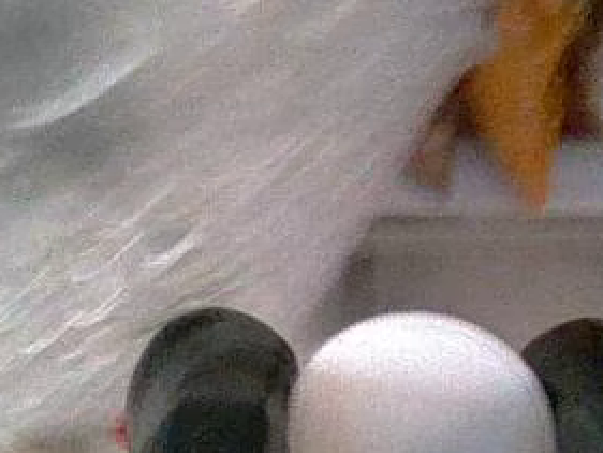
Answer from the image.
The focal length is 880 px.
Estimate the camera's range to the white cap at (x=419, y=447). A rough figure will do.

Approximately 8 cm.

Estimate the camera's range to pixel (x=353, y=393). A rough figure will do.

Approximately 9 cm.

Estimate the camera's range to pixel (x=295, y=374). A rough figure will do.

Approximately 9 cm.

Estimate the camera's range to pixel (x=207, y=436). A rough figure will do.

Approximately 7 cm.

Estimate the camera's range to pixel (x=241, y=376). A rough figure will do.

Approximately 8 cm.

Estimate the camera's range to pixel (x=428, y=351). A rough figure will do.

Approximately 9 cm.

